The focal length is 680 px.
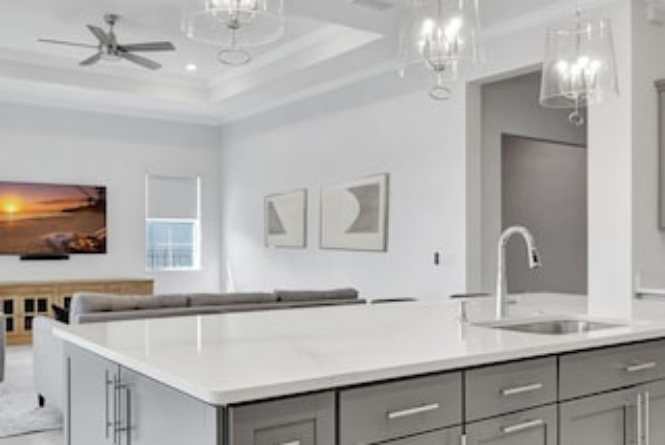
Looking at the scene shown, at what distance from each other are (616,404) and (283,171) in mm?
6208

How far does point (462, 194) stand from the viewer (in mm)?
6076

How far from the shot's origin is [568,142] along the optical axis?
743 cm

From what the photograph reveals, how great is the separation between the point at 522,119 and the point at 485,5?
1.71 meters

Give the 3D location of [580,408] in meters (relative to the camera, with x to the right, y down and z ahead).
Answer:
(0.80, 0.61, 2.31)

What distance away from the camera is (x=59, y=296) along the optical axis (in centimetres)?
749

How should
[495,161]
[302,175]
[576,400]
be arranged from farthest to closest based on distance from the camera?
1. [302,175]
2. [495,161]
3. [576,400]

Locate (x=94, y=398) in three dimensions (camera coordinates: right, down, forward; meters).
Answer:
(-0.78, 0.57, 2.14)

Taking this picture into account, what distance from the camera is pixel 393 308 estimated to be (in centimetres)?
316

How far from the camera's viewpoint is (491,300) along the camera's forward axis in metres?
3.67

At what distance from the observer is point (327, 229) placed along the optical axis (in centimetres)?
764

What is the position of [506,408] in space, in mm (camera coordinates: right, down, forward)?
(506, 553, 2074)

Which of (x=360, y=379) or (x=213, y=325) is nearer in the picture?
(x=360, y=379)

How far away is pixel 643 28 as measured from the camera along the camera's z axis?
5.05m

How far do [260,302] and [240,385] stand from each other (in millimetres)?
2816

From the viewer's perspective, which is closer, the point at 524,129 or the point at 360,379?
the point at 360,379

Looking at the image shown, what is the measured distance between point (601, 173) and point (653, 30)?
1086mm

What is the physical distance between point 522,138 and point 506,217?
0.79 metres

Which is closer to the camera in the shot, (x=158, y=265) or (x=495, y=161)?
(x=495, y=161)

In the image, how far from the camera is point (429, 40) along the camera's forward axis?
327cm

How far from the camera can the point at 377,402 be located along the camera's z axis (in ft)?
5.81

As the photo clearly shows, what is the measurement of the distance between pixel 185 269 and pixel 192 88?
2.48 metres

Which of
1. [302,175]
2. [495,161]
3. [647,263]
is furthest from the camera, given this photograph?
[302,175]
